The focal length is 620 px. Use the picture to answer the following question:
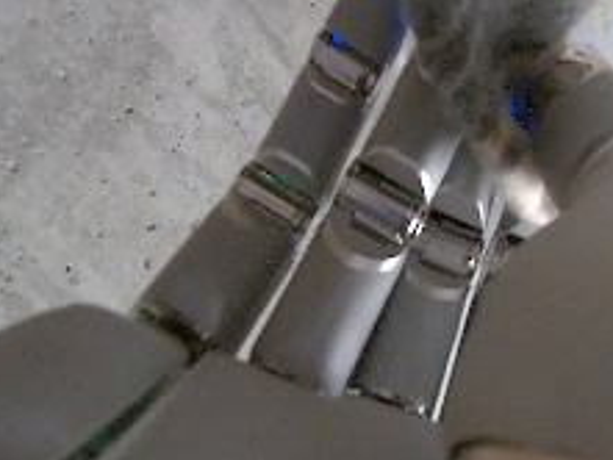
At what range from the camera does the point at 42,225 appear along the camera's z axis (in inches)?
20.00

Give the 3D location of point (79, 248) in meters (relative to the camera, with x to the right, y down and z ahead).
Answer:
(-0.167, 0.014, 0.521)

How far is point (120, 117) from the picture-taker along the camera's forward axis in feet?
1.853

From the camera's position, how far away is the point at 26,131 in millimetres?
513

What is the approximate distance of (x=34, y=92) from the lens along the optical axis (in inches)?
20.62

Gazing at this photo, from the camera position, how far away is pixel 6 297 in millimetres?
481

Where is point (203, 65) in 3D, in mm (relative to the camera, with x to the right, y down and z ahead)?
(-91, -147, 634)

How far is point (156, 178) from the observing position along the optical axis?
57.6 cm

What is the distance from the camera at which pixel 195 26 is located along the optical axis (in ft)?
2.089

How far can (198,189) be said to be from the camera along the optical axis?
60.3cm

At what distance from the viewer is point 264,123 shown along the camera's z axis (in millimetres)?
672
